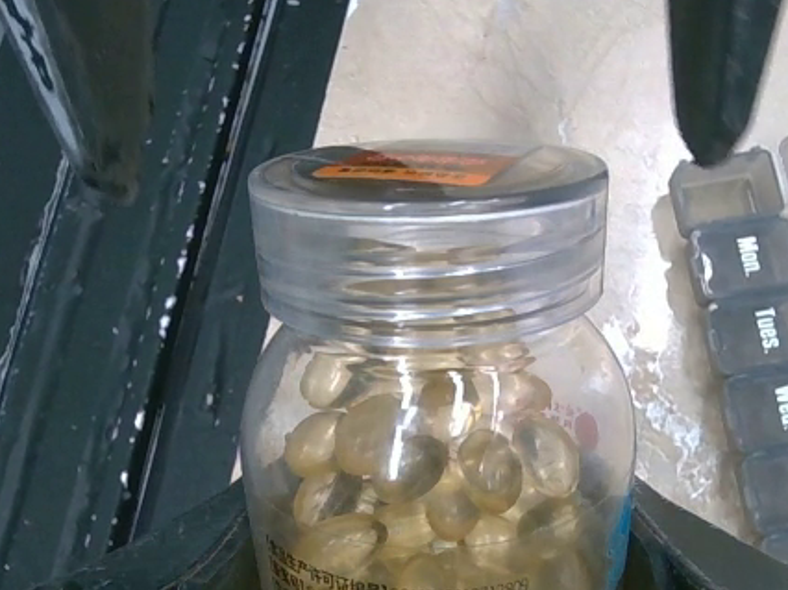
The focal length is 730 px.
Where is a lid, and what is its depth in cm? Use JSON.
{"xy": [391, 245], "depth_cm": 6.3}
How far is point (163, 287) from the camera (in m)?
0.302
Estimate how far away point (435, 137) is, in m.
0.307
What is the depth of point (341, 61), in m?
0.318
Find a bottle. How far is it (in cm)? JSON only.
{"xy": [441, 439], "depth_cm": 7.1}
